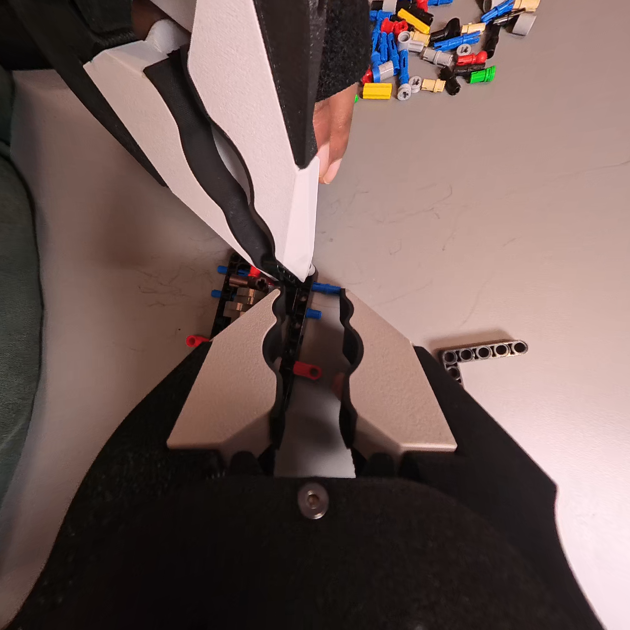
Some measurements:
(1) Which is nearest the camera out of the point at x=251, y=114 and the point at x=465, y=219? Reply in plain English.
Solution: That's the point at x=251, y=114.
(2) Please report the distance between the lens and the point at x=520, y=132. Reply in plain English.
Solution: Roughly 14.3 centimeters.
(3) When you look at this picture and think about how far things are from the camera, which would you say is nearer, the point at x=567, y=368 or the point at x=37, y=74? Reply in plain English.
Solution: The point at x=567, y=368 is the nearer one.
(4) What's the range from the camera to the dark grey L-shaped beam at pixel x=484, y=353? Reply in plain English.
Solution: The depth is 13.4 centimeters.
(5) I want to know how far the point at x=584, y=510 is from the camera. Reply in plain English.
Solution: 12.3 centimeters or so.
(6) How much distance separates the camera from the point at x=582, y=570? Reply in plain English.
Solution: Close to 12.1 centimeters.
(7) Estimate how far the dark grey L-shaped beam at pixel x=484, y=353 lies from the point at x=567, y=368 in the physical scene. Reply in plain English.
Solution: They're about 3.9 centimeters apart.
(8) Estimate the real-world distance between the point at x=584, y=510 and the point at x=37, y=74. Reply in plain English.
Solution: I'd say 48.7 centimeters.
